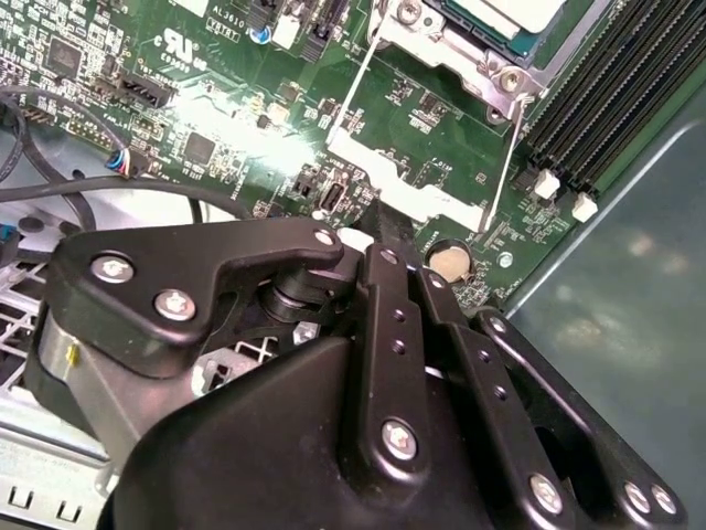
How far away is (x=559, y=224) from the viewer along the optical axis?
20.3cm

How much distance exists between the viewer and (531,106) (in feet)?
0.579

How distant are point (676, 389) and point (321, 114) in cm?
16.7

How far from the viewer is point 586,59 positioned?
6.54 inches

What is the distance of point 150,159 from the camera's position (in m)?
0.190

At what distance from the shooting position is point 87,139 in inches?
7.33

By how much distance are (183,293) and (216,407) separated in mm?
22

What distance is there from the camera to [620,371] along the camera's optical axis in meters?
0.158

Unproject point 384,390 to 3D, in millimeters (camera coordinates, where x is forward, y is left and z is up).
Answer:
(73, -5, -22)

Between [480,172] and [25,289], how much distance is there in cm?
20.7

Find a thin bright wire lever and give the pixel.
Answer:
(351, 94)

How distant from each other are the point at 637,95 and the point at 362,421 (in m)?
0.177

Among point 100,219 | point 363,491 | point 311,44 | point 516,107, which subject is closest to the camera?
point 363,491

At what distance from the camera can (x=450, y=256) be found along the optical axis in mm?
206

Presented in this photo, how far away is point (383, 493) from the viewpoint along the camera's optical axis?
61mm

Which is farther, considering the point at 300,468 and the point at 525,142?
the point at 525,142

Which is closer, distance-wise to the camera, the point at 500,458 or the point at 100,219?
the point at 500,458

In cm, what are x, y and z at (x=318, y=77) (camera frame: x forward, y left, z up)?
(17.3, 1.3, 7.3)
